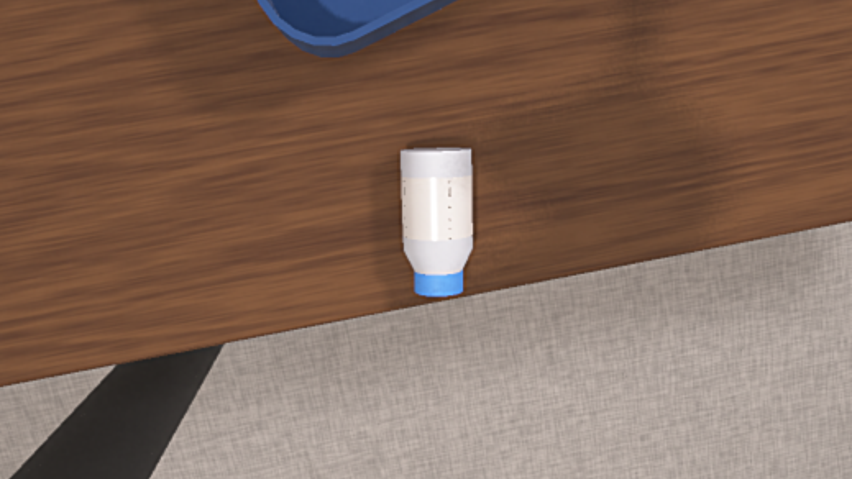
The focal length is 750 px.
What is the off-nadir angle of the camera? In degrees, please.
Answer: 11 degrees.
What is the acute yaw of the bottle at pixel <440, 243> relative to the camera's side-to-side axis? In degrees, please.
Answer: 89 degrees.
